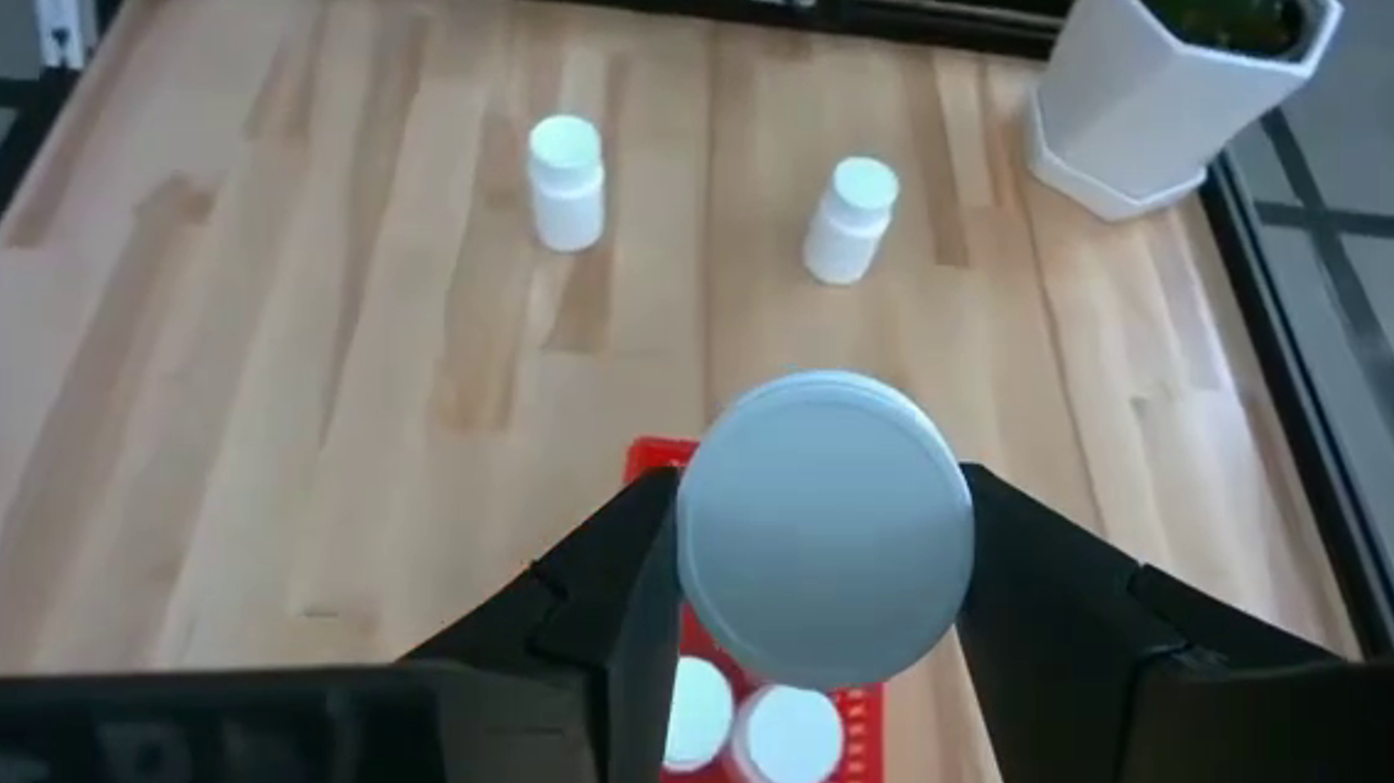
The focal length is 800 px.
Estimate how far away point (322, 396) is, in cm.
39.8
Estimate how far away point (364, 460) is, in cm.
38.6
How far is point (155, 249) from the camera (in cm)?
42.2
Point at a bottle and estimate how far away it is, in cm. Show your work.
Position in the image: (565, 136)
Edges: (565, 116), (565, 251)
Apparent span = 251 - 116 = 135 px
True span ≈ 7.6 cm
Depth = focal length * true span / apparent span = 800 * 7.6 / 135 = 45.0 cm
